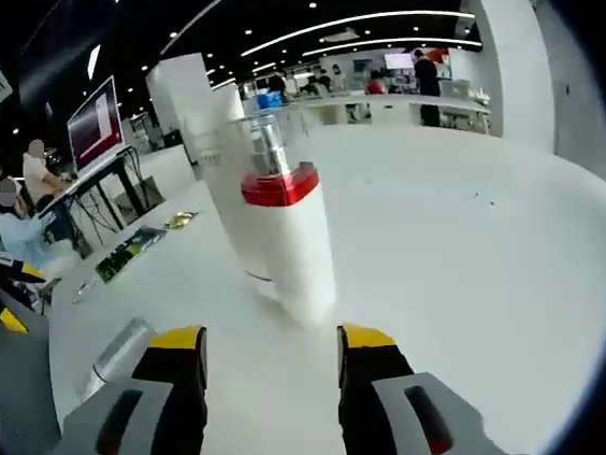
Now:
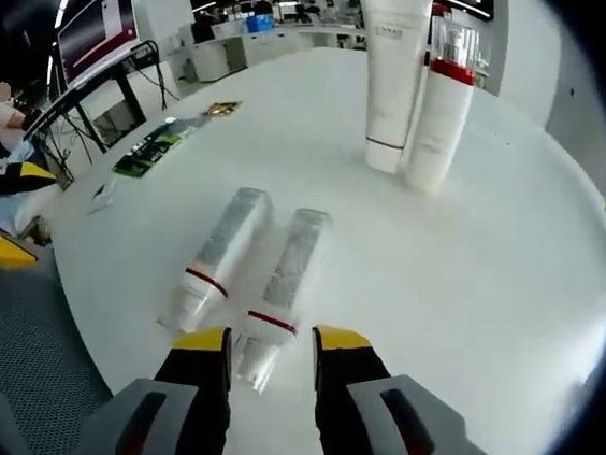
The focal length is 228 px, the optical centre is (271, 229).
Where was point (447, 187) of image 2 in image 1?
[351, 315]
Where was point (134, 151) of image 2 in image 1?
[112, 255]
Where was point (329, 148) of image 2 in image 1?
[233, 274]
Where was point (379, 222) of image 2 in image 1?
[235, 361]
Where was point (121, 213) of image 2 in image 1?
[89, 311]
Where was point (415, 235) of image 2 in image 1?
[267, 380]
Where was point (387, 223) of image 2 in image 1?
[242, 363]
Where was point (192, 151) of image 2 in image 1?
[142, 266]
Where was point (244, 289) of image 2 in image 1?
hidden
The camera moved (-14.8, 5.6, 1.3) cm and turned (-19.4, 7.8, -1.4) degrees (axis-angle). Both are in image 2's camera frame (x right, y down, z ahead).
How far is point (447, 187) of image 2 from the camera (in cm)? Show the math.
Match in image 1: (351, 315)
Lens distortion: too large to triangulate
Depth ≈ 18.9 cm
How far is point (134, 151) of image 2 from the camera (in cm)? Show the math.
Match in image 1: (112, 255)
Lens distortion: too large to triangulate
Depth ≈ 32.6 cm
